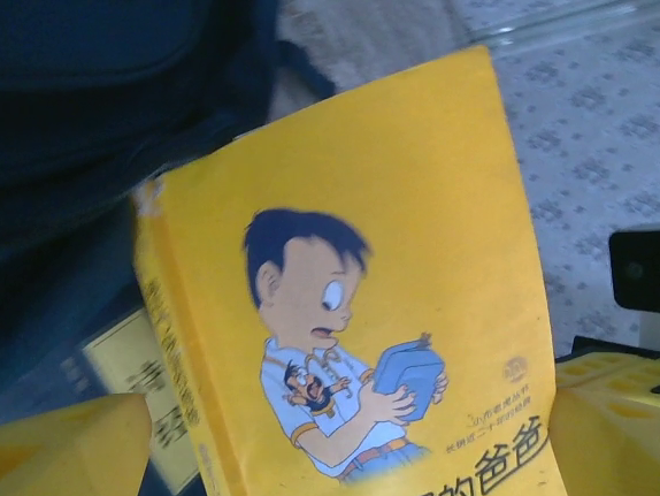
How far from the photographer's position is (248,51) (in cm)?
20.2

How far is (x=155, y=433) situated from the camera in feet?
0.724

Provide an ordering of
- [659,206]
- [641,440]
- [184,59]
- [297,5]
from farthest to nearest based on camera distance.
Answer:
[659,206] → [297,5] → [184,59] → [641,440]

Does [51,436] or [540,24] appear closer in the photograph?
[51,436]

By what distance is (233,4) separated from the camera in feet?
0.645

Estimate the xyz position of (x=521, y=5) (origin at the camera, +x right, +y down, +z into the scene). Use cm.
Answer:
(30.4, -38.5, 70.5)

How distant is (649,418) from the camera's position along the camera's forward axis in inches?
2.92

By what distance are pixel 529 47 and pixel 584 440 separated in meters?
0.831

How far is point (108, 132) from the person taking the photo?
5.94 inches

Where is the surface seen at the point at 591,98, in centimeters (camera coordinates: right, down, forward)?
(42.3, -24.2, 71.9)

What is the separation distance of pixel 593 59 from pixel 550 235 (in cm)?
29.6

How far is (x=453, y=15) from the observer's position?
671mm

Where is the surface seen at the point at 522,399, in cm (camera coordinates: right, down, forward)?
(4.1, 3.2, 9.5)

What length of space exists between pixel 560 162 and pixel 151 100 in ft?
2.358

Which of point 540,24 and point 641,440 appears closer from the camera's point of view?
point 641,440

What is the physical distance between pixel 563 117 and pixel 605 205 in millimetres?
157

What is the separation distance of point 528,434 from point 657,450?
34 mm

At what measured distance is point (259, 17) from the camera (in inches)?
8.06

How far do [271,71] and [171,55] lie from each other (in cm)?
5.8

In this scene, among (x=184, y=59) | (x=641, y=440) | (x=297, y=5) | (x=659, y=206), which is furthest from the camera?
(x=659, y=206)

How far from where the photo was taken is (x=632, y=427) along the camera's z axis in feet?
0.232

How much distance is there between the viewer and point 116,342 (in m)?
0.208
